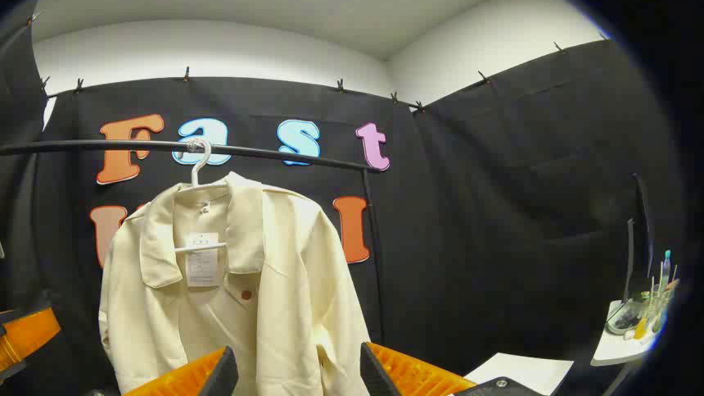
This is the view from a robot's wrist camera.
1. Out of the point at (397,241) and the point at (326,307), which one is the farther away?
The point at (397,241)
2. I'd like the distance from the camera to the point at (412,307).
124.9 centimetres
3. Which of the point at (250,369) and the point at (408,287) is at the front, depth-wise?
The point at (250,369)
